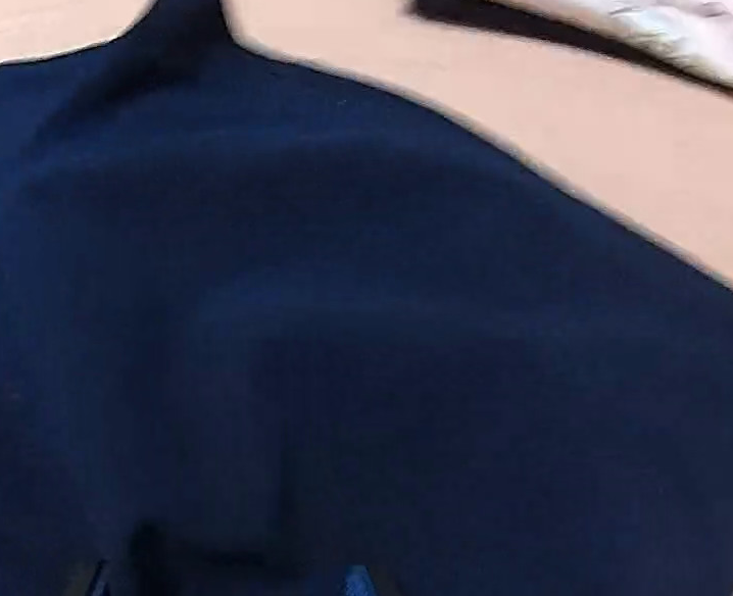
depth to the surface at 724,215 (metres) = 0.148
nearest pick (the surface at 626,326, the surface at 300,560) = surface at 300,560
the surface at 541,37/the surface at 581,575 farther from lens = surface at 541,37
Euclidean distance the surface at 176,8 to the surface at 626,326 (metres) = 0.159
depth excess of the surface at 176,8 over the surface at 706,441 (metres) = 0.067
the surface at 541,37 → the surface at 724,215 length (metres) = 0.085
